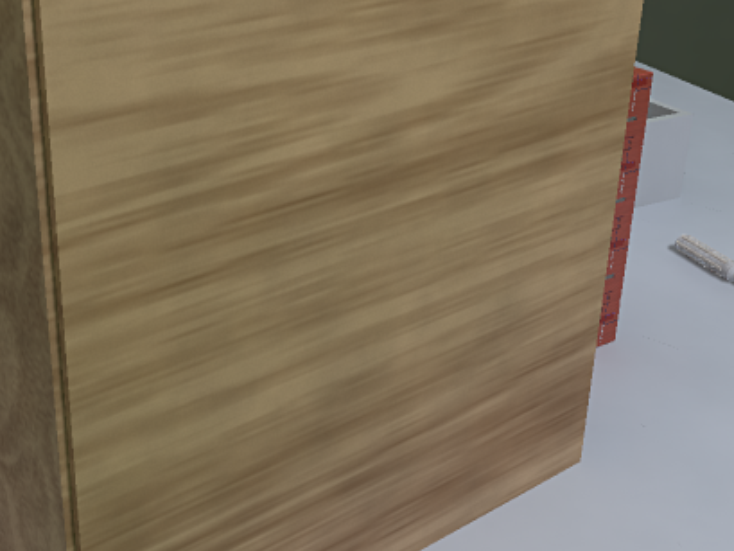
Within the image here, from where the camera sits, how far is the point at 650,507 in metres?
0.676

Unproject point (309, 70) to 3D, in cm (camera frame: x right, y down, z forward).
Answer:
(-2.2, -7.7, 47.0)

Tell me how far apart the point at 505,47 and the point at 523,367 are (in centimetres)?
17.4

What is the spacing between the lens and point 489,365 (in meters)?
0.618

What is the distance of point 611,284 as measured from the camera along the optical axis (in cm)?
82.3

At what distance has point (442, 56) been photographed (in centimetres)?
51.8

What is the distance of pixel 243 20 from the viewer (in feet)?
1.442

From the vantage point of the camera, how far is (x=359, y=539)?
1.943 feet

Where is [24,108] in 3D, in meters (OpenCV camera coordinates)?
(-0.111, -0.054, 0.398)

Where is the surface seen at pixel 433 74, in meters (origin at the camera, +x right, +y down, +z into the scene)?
(0.027, -0.083, 0.518)

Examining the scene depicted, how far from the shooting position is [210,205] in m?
0.457

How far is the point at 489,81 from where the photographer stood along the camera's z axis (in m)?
0.545

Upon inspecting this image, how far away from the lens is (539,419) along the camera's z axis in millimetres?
667
